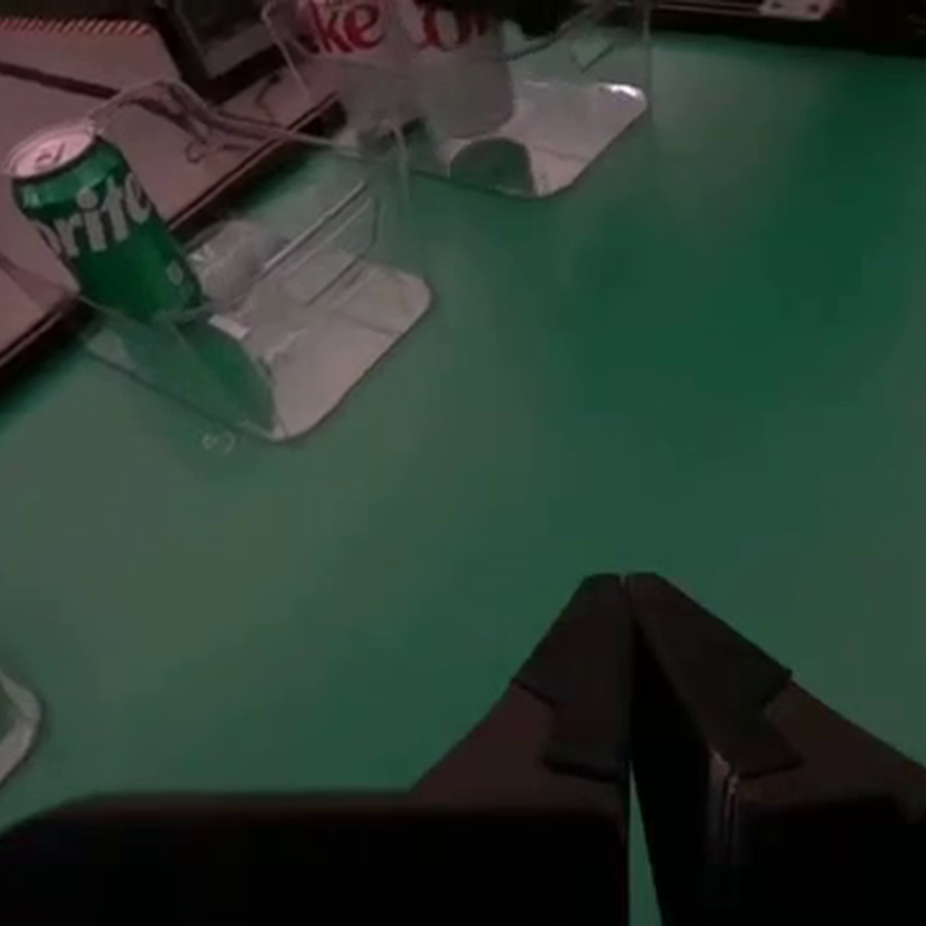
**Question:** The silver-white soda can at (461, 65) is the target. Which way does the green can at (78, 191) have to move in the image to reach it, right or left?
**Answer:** Right.

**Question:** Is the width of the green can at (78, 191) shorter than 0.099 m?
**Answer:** Yes.

